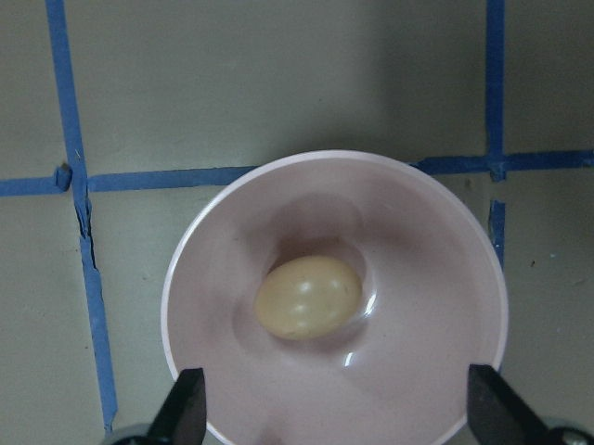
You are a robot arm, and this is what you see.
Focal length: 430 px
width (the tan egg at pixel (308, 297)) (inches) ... 2.2
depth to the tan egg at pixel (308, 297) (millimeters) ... 217
